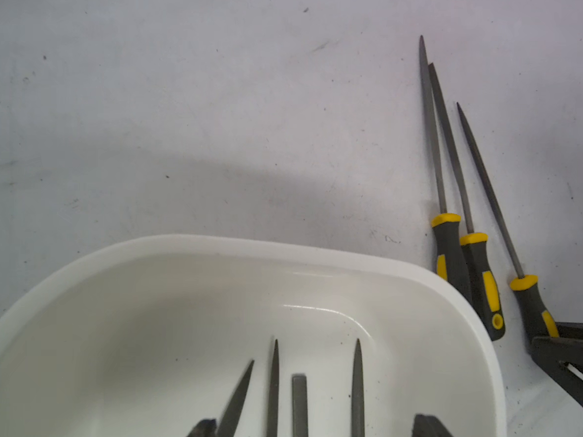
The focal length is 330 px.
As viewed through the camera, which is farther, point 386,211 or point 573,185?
point 573,185

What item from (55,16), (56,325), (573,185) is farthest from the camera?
(573,185)

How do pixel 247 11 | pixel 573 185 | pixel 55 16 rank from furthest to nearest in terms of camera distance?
pixel 573 185 → pixel 247 11 → pixel 55 16

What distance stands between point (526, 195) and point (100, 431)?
0.280 meters

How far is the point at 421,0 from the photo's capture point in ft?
0.762

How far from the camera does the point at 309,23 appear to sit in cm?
20.2

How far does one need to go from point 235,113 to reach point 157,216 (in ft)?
0.208

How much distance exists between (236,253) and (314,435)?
110 mm

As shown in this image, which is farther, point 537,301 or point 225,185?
point 537,301

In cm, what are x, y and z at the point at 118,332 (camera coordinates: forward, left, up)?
(14.2, 7.3, -4.6)

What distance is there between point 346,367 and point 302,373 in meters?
0.024

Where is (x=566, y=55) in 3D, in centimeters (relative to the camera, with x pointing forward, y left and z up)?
(27.2, -22.7, 12.5)

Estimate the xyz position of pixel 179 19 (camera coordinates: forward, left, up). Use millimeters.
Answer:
(179, 56, 94)

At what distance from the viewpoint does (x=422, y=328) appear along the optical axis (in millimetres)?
145

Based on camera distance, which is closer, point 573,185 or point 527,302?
point 527,302

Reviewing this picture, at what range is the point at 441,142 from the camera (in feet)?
0.708

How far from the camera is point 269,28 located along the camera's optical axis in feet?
0.634

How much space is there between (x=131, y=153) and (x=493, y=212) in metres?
0.219

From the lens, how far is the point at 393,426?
0.169 m

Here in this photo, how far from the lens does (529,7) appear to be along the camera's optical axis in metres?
0.267

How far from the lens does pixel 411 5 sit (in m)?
0.229

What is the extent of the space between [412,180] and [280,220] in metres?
0.088

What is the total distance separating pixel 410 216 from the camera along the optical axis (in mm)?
198
